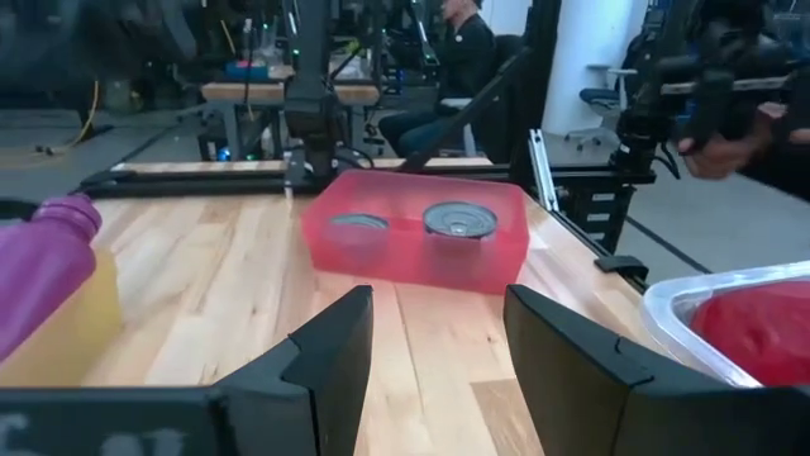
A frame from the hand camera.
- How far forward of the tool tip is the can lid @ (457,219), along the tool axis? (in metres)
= 0.347
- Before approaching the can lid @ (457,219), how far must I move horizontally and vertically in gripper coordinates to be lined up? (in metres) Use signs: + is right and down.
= (0.045, 0.091)
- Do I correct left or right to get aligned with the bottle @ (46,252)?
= left
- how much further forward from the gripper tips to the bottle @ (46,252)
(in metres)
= 0.195
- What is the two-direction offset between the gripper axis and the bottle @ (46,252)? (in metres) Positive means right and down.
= (-0.294, 0.068)
